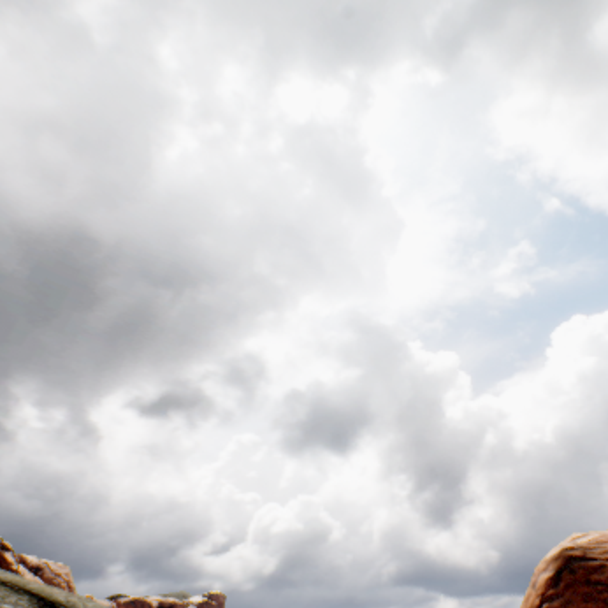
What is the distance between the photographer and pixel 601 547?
40.1 feet

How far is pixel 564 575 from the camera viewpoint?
11.9m

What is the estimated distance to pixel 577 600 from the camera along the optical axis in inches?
445

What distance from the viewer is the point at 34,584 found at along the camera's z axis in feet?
181

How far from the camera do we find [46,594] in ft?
176
